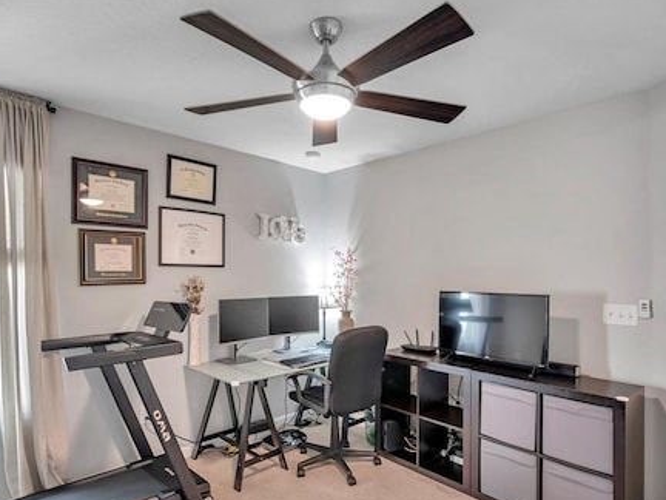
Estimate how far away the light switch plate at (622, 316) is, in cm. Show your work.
Edge pixels: (602, 314), (638, 315)
Actual size: about 21.9 cm
Apparent size = sqrt((638 - 602)^2 + (315 - 314)^2) = 36 px
Focal length: about 410 px
Depth = focal length * actual size / apparent size = 410 * 21.9 / 36 = 249.4 cm
